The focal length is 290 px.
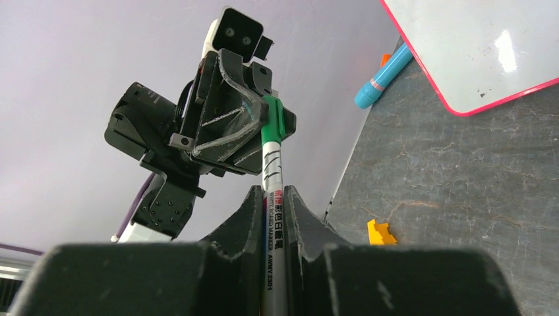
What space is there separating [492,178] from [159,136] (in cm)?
40.3

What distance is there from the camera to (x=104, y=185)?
656 millimetres

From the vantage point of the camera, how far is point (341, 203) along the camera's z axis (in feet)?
2.21

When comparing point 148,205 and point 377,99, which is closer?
point 148,205

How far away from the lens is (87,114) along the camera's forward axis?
0.61 metres

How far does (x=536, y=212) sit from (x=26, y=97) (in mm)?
862

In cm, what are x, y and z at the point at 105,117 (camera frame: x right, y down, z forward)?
(-38.1, -9.2, 62.4)

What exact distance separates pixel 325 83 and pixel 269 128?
590 millimetres

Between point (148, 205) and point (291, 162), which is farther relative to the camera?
point (291, 162)

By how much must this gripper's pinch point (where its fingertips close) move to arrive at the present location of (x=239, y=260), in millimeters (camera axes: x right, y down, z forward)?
(-7, 3, -92)

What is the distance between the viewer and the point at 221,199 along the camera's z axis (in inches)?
29.01

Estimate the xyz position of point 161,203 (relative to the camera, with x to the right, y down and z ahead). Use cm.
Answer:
(-13.3, 5.0, 32.4)

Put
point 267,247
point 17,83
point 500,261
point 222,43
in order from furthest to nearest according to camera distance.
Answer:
point 17,83 > point 500,261 > point 222,43 > point 267,247

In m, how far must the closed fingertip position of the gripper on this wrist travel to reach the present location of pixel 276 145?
0.03

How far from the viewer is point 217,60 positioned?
24.6cm

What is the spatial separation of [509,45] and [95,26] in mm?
704

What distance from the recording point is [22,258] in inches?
25.61

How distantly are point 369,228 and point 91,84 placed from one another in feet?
2.08

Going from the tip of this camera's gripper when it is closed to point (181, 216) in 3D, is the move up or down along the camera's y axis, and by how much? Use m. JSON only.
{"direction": "down", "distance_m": 0.051}

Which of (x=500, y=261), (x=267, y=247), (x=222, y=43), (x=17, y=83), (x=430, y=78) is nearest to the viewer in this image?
(x=267, y=247)

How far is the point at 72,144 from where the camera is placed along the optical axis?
2.039 feet

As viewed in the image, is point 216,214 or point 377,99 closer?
point 377,99

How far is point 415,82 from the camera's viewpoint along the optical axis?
1.798 feet

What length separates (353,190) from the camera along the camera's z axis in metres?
0.64

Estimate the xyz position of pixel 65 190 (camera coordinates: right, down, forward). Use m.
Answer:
(-0.483, 0.071, 0.641)

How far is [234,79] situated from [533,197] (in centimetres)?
34.1

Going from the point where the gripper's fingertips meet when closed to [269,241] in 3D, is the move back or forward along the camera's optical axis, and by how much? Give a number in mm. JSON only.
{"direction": "back", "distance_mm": 44}
